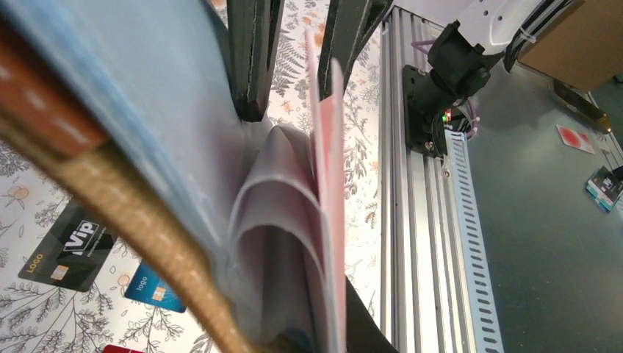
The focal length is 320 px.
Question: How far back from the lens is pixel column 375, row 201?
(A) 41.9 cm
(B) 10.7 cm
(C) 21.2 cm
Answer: A

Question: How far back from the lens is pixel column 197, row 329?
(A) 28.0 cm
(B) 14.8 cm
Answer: A

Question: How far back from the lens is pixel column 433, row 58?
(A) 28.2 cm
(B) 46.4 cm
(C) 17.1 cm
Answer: B

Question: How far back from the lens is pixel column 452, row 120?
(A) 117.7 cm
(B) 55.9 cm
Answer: B

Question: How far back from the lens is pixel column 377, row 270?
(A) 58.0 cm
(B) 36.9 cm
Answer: B

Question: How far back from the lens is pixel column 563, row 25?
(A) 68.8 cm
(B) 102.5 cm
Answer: A

